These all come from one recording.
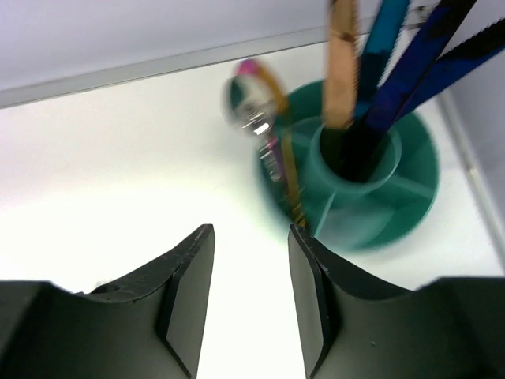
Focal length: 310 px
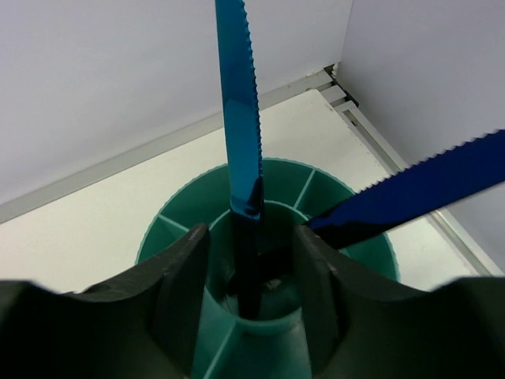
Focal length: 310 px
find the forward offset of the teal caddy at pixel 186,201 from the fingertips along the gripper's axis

4.6 centimetres

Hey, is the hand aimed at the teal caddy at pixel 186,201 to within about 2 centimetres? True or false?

false

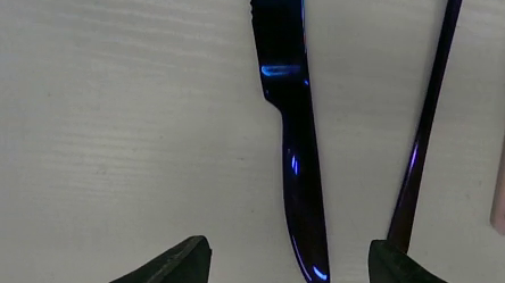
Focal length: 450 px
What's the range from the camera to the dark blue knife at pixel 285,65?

17.1 centimetres

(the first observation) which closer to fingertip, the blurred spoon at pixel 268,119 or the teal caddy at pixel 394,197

the blurred spoon

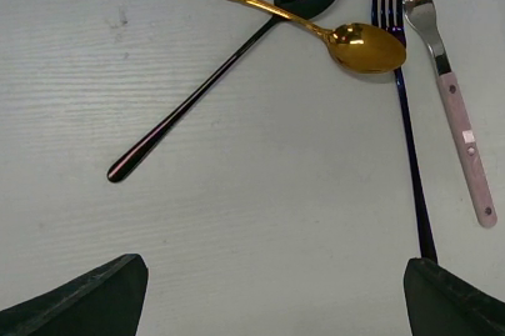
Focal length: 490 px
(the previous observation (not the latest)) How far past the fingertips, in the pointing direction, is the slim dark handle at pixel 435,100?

6.5 centimetres

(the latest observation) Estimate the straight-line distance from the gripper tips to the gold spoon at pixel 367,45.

22.1 centimetres

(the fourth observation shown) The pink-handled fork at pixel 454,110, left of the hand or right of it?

right

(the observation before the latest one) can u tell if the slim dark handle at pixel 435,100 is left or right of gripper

right

